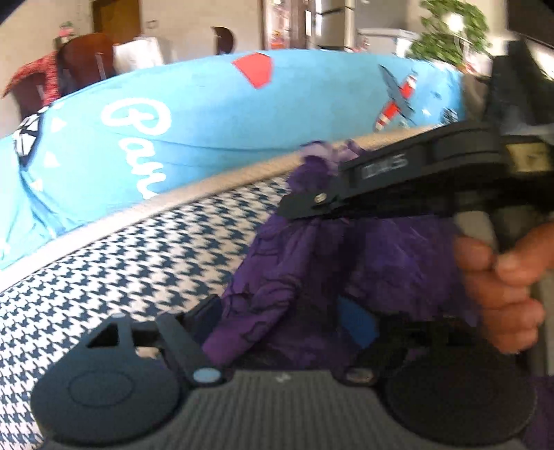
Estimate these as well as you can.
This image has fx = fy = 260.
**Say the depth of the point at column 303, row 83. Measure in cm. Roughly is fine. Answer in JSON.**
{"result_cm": 34}

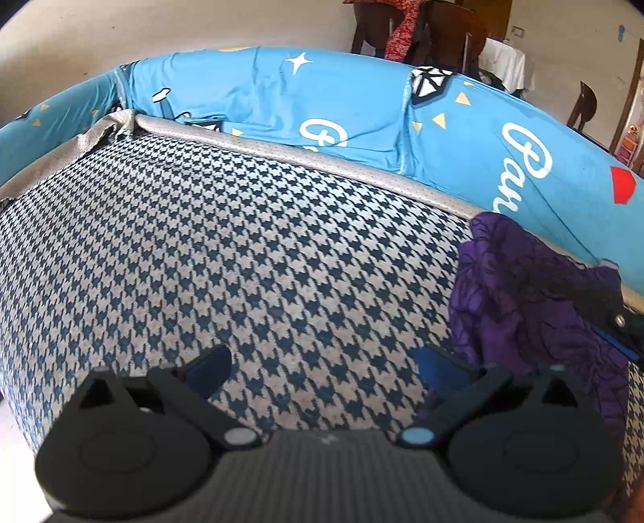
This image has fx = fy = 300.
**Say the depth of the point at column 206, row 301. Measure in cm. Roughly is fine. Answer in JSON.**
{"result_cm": 26}

